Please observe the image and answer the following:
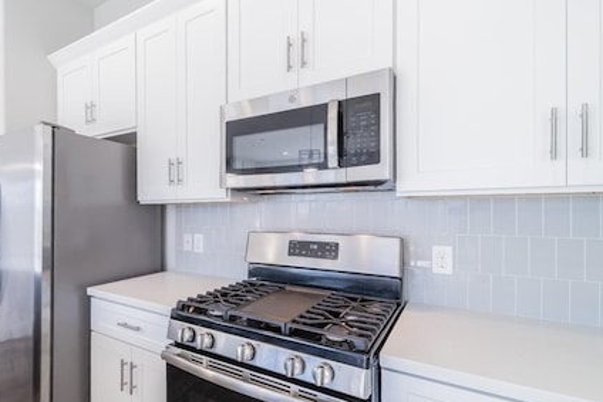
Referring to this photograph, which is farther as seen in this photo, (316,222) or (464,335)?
(316,222)

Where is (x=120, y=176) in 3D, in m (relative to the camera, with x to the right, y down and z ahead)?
(-1.11, -0.15, 2.01)

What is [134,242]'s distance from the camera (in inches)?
82.8

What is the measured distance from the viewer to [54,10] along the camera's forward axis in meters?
2.59

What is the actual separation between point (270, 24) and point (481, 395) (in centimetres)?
161

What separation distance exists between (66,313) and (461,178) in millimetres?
1920

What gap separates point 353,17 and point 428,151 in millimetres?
622

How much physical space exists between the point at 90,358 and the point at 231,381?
1.13m

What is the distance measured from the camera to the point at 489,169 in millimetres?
1320

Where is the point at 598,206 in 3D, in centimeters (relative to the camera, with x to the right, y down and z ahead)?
(102, 2, 146)

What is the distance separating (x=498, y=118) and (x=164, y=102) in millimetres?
1609

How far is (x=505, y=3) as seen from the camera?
1.30 metres

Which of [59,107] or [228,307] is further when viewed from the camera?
[59,107]

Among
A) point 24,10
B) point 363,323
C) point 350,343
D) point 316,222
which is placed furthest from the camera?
point 24,10

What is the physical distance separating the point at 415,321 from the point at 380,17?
3.84ft

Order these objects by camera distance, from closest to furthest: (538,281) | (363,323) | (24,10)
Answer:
1. (363,323)
2. (538,281)
3. (24,10)

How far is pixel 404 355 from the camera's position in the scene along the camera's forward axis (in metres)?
1.09

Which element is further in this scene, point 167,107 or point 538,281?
point 167,107

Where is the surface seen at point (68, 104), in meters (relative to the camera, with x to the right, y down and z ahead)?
(-1.72, -0.71, 2.39)

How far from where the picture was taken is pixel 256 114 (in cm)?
167

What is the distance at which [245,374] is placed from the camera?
1182 mm

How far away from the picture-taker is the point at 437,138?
1.39m

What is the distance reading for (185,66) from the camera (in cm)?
190
